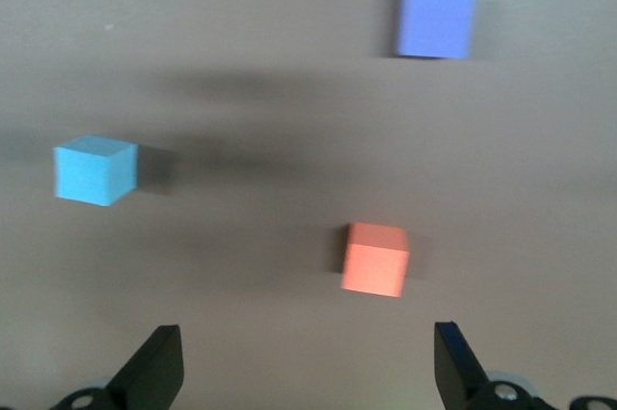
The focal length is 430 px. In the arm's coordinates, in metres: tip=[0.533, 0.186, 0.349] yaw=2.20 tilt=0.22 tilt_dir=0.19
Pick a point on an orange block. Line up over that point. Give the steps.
Orange block: at (375, 258)
Going straight down, the gripper lands at: (352, 132)
Offset right in the picture ≈ 0.029 m
Offset up in the picture ≈ -0.131 m
Picture right, in the arm's axes = (cos(yaw), sin(yaw)) = (cos(2.20), sin(2.20)) = (-0.589, 0.808)
Picture up, in the arm's axes = (-sin(yaw), cos(yaw)) = (-0.808, -0.589)
Move = offset right · picture right + offset up · picture up = 0.029 · (-0.589, 0.808) + (-0.131) · (-0.808, -0.589) = (0.089, 0.101) m
New position = tip + move = (0.533, 0.186) + (0.089, 0.101) = (0.622, 0.287) m
Distance to move = √(0.089² + 0.101²) = 0.135 m
Lined up to begin with (within 0.02 m)? 0.135 ≥ 0.02, so no
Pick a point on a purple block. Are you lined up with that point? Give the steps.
Purple block: at (436, 23)
Going straight down, the gripper lands at: (352, 132)
Offset right in the picture ≈ 0.081 m
Offset up in the picture ≈ 0.117 m
Picture right, in the arm's axes = (cos(yaw), sin(yaw)) = (cos(2.20), sin(2.20)) = (-0.589, 0.808)
Picture up, in the arm's axes = (-sin(yaw), cos(yaw)) = (-0.808, -0.589)
Move = offset right · picture right + offset up · picture up = 0.081 · (-0.589, 0.808) + 0.117 · (-0.808, -0.589) = (-0.142, -0.003) m
New position = tip + move = (0.533, 0.186) + (-0.142, -0.003) = (0.391, 0.183) m
Distance to move = √((-0.142)² + (-0.003)²) = 0.142 m
Lined up (within 0.02 m)? 0.142 ≥ 0.02, so no
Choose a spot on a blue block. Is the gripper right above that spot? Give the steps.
Blue block: at (95, 168)
Going straight down, the gripper lands at: (352, 132)
Offset right in the picture ≈ -0.278 m
Offset up in the picture ≈ -0.028 m
Picture right, in the arm's axes = (cos(yaw), sin(yaw)) = (cos(2.20), sin(2.20)) = (-0.589, 0.808)
Picture up, in the arm's axes = (-sin(yaw), cos(yaw)) = (-0.808, -0.589)
Move = offset right · picture right + offset up · picture up = -0.278 · (-0.589, 0.808) + (-0.028) · (-0.808, -0.589) = (0.186, -0.208) m
New position = tip + move = (0.533, 0.186) + (0.186, -0.208) = (0.719, -0.022) m
Distance to move = √(0.186² + (-0.208)²) = 0.279 m
Lined up (within 0.02 m)? 0.279 ≥ 0.02, so no
